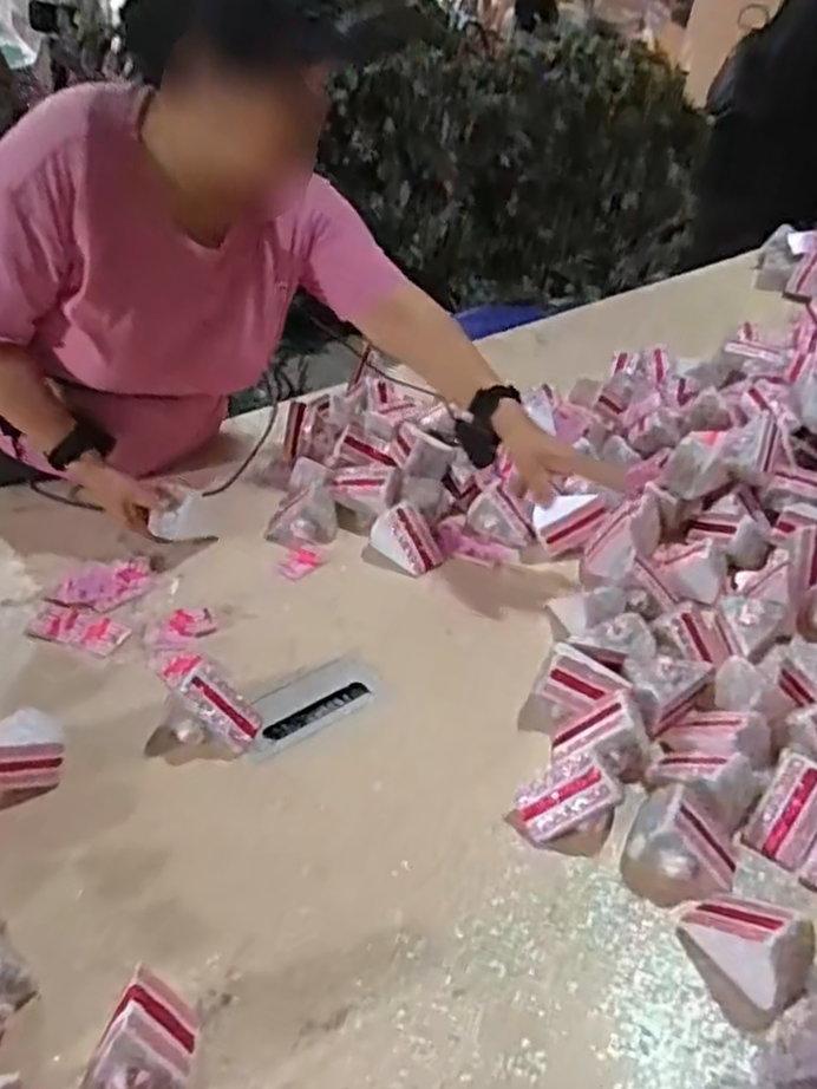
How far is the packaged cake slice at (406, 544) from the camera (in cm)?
105.4
